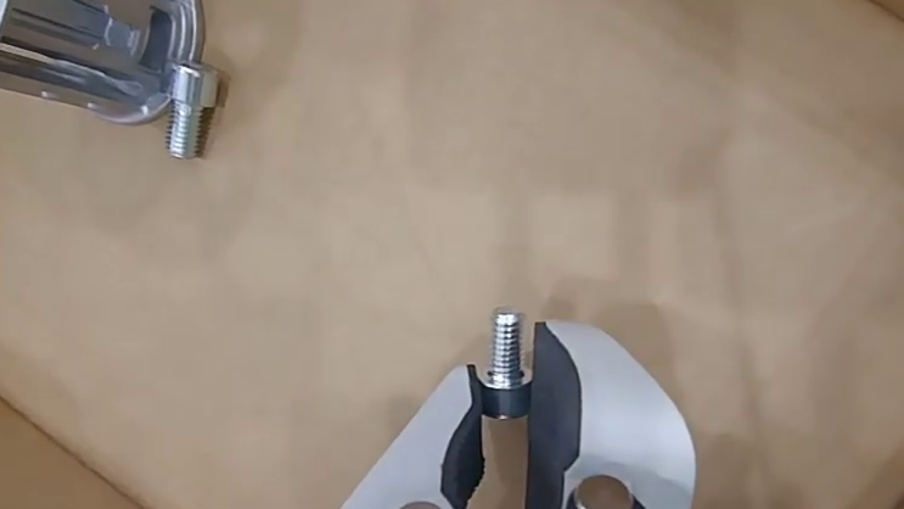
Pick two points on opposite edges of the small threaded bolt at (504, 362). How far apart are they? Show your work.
Real size: about 2.2 cm
Endpoints: (504, 308), (504, 418)
Size in pixels = 418 - 308 = 110 px
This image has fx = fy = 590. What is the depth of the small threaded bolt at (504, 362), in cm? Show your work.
Depth = focal length * real size / size in pixels = 590 * 2.2 / 110 = 11.8 cm
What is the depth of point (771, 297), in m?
0.119
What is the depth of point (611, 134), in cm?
12.1
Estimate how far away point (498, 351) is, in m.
0.120
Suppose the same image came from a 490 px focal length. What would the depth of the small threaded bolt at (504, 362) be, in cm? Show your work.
Depth = focal length * real size / size in pixels = 490 * 2.2 / 110 = 9.8 cm
